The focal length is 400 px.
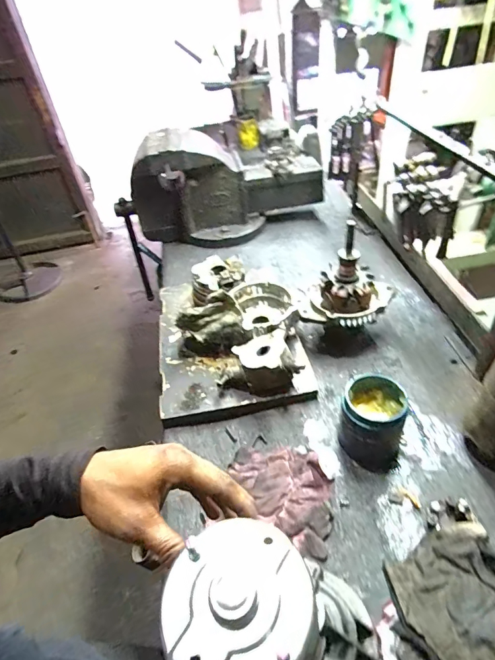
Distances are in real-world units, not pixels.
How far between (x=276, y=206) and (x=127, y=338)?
151.1 centimetres

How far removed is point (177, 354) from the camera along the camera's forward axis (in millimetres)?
806

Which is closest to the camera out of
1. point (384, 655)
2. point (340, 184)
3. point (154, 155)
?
point (384, 655)

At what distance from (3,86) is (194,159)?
2009 mm

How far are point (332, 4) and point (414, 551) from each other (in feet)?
5.305

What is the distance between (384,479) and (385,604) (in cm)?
15.9

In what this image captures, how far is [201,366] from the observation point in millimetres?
772

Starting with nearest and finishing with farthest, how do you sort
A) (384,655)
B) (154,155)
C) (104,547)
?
1. (384,655)
2. (154,155)
3. (104,547)

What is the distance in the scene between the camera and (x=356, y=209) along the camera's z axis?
1.209 meters

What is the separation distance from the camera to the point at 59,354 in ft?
7.112

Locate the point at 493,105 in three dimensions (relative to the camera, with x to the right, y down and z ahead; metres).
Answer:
(0.668, -0.612, 1.103)

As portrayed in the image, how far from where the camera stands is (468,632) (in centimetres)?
43.8

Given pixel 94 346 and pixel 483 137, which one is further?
pixel 94 346

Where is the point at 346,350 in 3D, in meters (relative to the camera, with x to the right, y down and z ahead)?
(0.196, 0.040, 0.801)

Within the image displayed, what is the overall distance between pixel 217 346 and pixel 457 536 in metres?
0.489

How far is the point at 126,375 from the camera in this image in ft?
7.143

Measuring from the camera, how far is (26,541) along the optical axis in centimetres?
144.5

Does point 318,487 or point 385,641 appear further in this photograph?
point 318,487

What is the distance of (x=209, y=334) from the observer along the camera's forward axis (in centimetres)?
75.6

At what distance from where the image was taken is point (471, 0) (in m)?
1.034

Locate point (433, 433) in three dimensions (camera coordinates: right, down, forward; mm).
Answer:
(293, 162, 643)

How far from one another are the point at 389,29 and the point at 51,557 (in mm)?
1960

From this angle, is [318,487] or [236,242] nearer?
[318,487]
